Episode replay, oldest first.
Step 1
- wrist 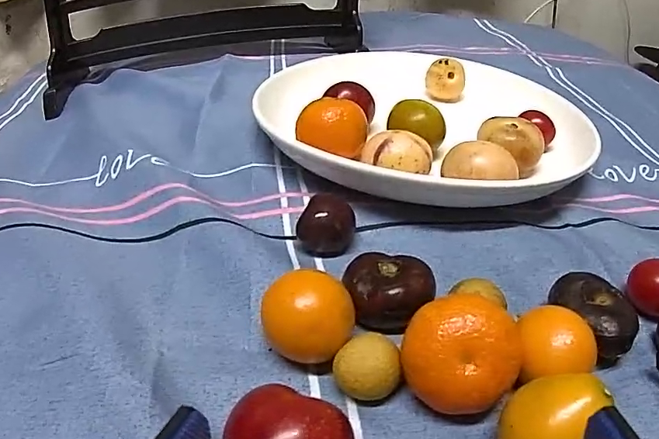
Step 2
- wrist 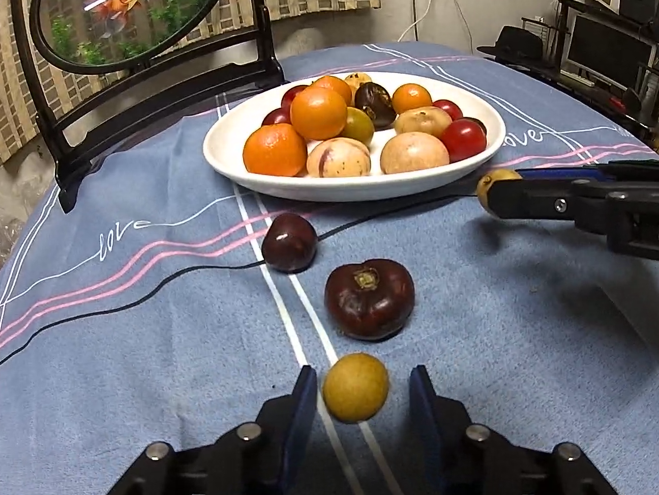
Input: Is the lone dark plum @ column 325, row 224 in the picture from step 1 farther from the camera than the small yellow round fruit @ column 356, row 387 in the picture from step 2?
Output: Yes
